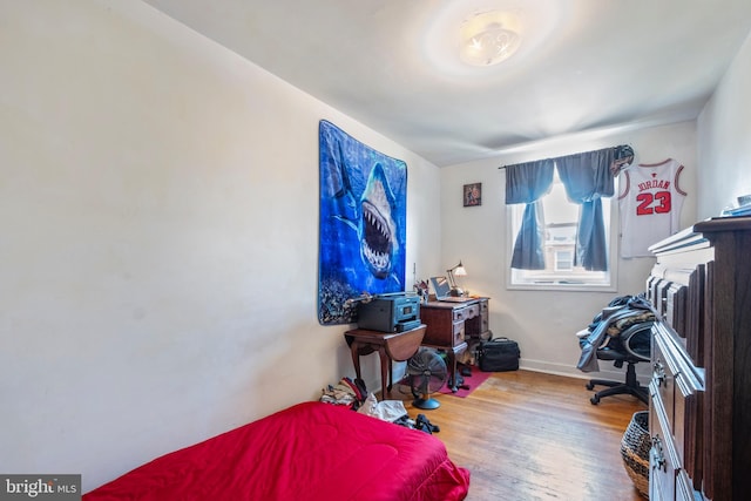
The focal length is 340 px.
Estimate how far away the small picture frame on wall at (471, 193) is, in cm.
418.4
